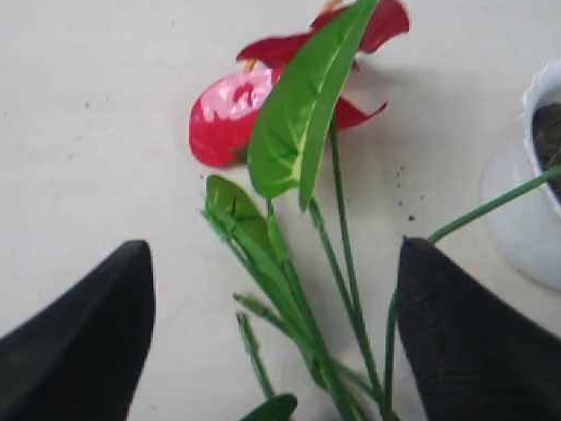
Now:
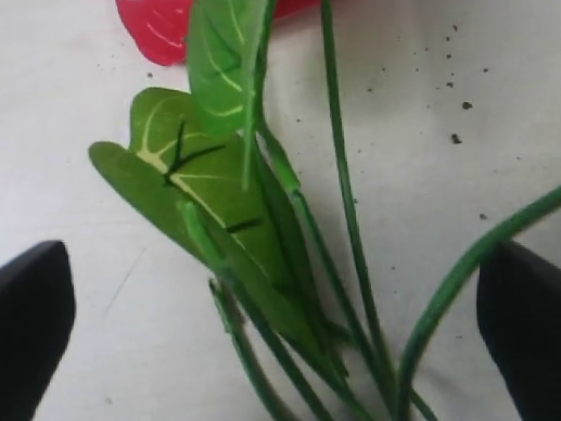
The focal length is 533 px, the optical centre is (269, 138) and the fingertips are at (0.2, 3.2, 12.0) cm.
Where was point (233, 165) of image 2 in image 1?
[264, 229]
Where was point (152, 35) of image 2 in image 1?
[210, 147]
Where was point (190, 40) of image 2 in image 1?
[252, 140]
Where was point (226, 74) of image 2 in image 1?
[282, 158]
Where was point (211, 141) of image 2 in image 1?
[251, 211]
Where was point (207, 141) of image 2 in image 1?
[249, 211]
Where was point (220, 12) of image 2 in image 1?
[279, 124]
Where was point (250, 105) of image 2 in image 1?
[298, 176]
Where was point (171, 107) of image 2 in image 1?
[227, 188]
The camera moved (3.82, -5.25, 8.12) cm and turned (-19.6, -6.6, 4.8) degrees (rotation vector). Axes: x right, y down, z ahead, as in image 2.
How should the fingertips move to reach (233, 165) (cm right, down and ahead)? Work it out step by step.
Same point in image 1: (264, 229)
Lens distortion: small
Without the rotation = (264, 229) rotated by (19.6, 6.6, -4.8) degrees = (326, 42)
Disparity in y = 42 - 165 = -123 px
Pixels from centre = 42 - 138 = -96 px
Depth = (focal length * move down - pixels from centre * move ahead) / disparity = (533 * (-5.25) - (-96) * 8.12) / (-123) = (-2798.25 - (-779.52)) / (-123) = -2018.73 / (-123) = 16.4 cm
Right of the camera = (x - centre x) * depth / focal length = (233 - 269) * 16.4 / 533 = -1.1 cm
Down from the camera = (y - centre y) * depth / focal length = (165 - 138) * 16.4 / 533 = 0.8 cm
Offset = (right, down, depth) - fingertips = (-1.1, 0.8, 16.4) - (0.2, 3.2, 12.0) = (-1.3, -2.4, 4.4) cm
Between the fingers? no
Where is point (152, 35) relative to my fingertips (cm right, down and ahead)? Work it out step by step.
Same point in image 1: (210, 147)
Lens distortion: small
Without the rotation = (210, 147) rotated by (19.6, 6.6, -4.8) degrees = (264, -39)
Disparity in x = 264 - 152 = 112 px
Pixels from centre = 264 - 269 = -5 px
Depth = (focal length * move right - pixels from centre * move ahead) / disparity = (533 * 3.82 - (-5) * 8.12) / 112 = (2036.06 - (-40.6)) / 112 = 2076.66 / 112 = 18.5 cm
Right of the camera = (x - centre x) * depth / focal length = (152 - 269) * 18.5 / 533 = -4.1 cm
Down from the camera = (y - centre y) * depth / focal length = (35 - 138) * 18.5 / 533 = -3.6 cm
Offset = (right, down, depth) - fingertips = (-4.1, -3.6, 18.5) - (0.2, 3.2, 12.0) = (-4.3, -6.8, 6.5) cm
Between the fingers? no
